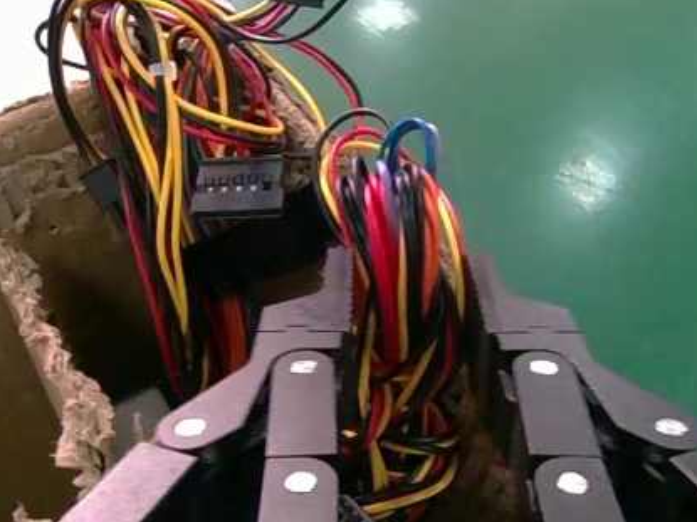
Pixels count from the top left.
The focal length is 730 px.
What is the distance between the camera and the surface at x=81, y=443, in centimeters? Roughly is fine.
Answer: 17 cm
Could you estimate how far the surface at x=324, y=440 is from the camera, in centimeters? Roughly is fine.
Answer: 9 cm
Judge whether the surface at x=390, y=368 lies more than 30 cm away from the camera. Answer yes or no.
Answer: No
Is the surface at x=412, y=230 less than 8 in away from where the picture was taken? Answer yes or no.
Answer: Yes
